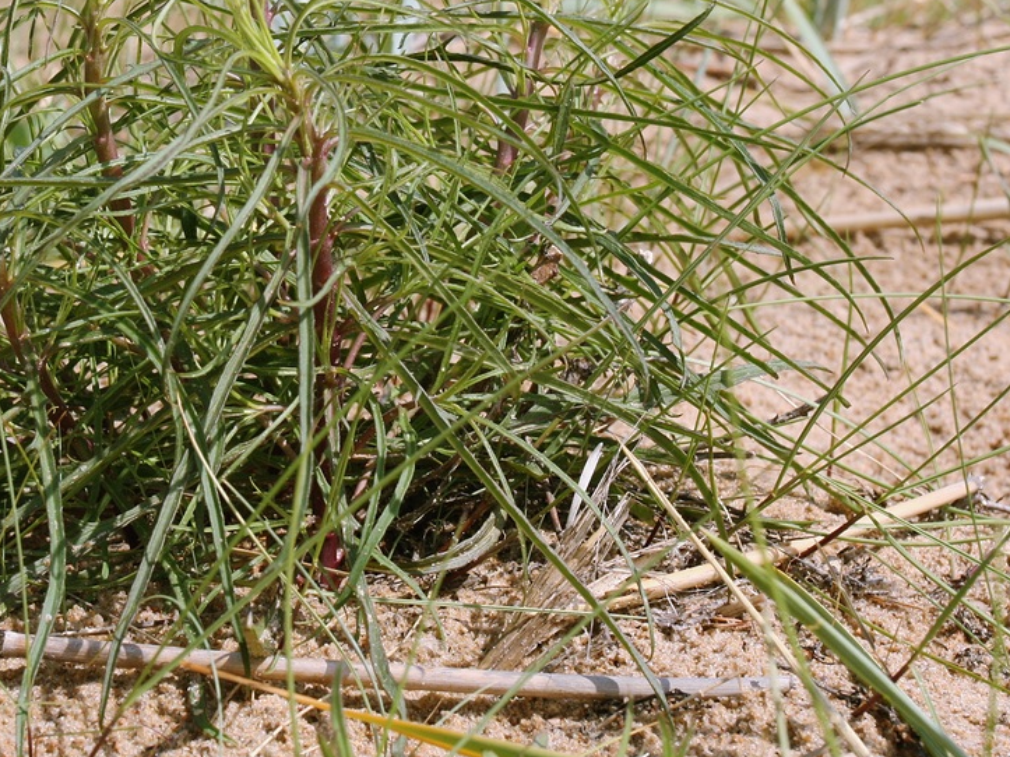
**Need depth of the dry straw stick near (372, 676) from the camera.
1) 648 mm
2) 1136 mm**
1

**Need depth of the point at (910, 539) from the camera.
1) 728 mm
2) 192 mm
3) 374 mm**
1

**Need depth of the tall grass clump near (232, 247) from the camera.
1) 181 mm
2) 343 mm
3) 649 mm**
3

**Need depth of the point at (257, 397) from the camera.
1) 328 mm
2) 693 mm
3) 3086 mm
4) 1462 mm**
2

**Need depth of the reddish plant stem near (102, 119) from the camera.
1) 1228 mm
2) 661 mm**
2

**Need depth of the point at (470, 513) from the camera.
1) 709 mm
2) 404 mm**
1

